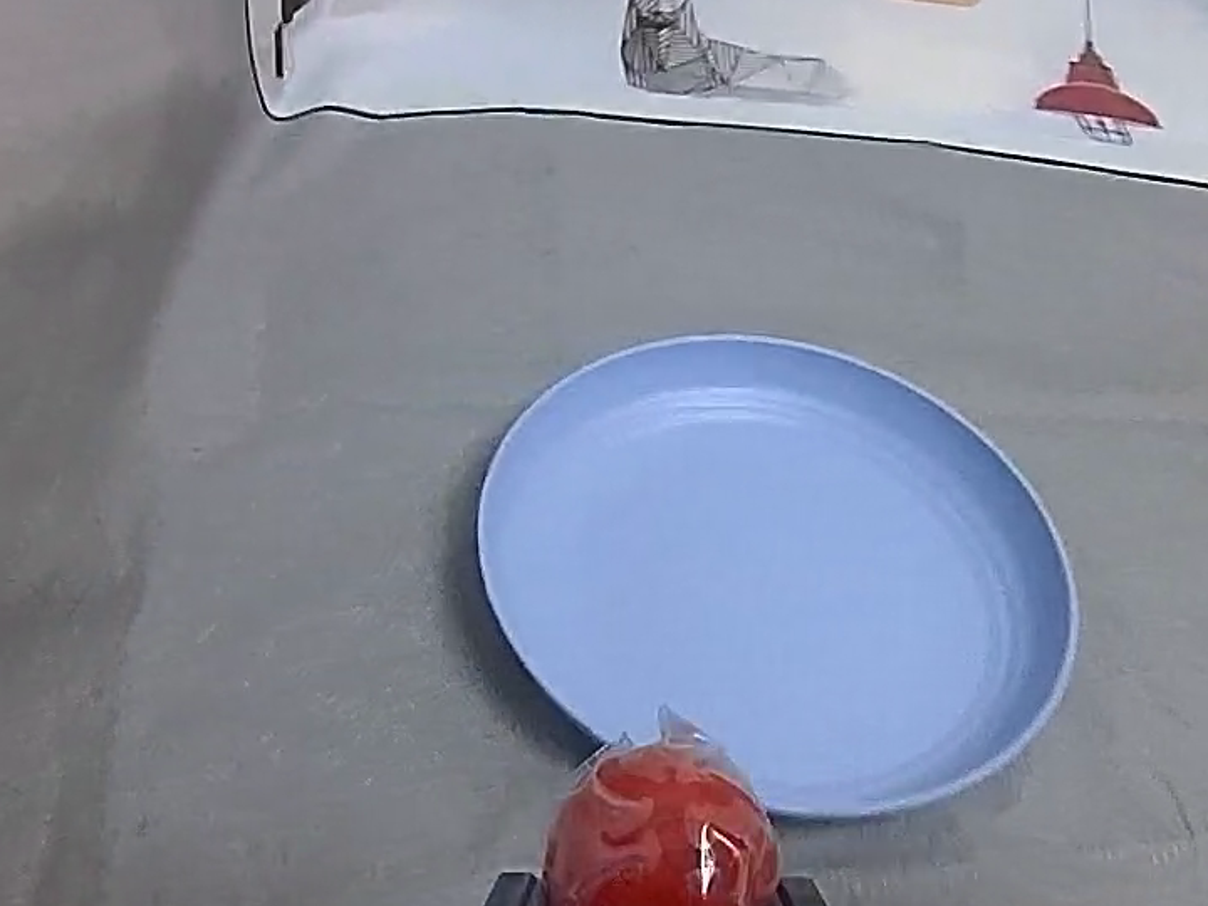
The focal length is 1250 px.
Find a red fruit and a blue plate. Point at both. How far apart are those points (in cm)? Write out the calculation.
Red fruit: pixel (658, 864), depth ≈ 14.0 cm
Blue plate: pixel (760, 539), depth ≈ 43.6 cm
Gap across the image ≈ 6.3 cm
Depth gap = 43.6 − 14.0 = 29.6 cm
Total distance = √(gap across the image² + depth gap²) = √(6.3² + 29.6²) = 30.3 cm
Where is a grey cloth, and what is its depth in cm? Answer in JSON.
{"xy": [126, 660], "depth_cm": 36.1}
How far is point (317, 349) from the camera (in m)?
0.47
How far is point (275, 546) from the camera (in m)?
0.41
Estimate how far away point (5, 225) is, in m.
0.31
